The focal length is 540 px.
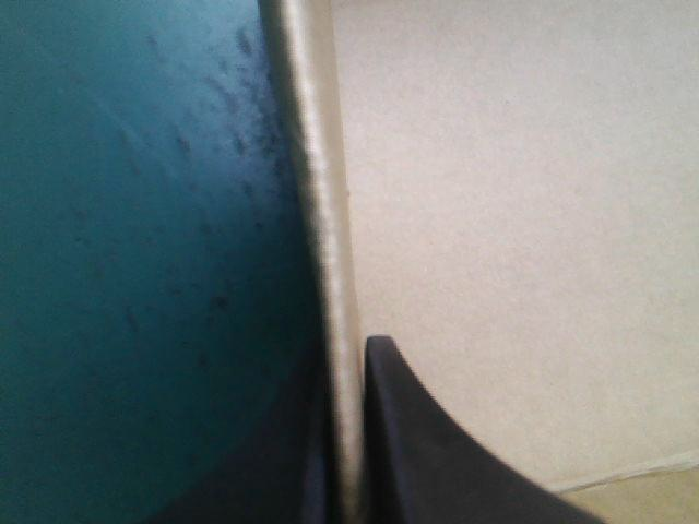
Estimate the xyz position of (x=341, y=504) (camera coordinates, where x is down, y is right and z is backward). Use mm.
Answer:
(47, -1, -95)

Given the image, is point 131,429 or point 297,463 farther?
point 131,429

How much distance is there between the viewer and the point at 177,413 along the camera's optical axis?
0.173 m

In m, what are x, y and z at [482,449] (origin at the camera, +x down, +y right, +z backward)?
(0.029, 0.019, -0.074)

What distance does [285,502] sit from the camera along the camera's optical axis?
0.063 meters

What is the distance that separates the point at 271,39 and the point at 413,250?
0.080 metres

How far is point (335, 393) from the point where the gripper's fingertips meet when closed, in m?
0.026

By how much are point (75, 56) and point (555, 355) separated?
17.7cm

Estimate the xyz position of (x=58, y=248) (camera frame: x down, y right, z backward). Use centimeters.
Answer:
(0.4, -8.8, -16.6)

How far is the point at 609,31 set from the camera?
172mm

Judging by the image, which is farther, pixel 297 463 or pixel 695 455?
pixel 695 455

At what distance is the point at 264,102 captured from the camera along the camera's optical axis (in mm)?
170

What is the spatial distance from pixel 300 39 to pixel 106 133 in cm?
6.6

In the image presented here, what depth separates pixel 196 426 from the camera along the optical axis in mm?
174

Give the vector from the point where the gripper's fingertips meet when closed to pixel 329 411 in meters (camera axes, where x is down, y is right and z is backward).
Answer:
(-0.002, -0.004, 0.031)

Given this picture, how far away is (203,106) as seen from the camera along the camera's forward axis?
0.168m

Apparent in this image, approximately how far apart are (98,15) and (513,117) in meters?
0.131

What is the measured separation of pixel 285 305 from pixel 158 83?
0.079 meters

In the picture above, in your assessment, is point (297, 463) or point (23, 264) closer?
point (297, 463)

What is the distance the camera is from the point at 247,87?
17.0cm

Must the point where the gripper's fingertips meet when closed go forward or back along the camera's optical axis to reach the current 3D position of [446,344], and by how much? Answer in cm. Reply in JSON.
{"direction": "forward", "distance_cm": 5.5}

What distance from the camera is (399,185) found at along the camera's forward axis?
0.171 meters

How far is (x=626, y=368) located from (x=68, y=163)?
0.190 meters

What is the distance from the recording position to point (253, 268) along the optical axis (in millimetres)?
173

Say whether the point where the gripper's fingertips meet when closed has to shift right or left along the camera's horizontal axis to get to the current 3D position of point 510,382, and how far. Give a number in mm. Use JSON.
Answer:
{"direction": "right", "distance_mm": 52}
